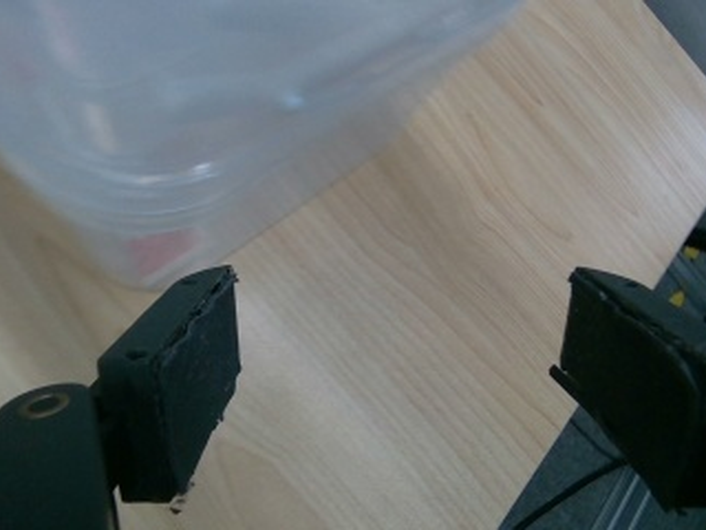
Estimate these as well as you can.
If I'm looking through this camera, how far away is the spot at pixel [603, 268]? 11.7 in
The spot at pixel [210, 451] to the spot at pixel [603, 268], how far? 9.8 in
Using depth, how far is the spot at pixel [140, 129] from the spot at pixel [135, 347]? 6.9 in
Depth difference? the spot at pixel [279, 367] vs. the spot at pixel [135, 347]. 5.6 in
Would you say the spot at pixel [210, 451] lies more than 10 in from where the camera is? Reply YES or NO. NO
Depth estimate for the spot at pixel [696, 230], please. 45.7 in
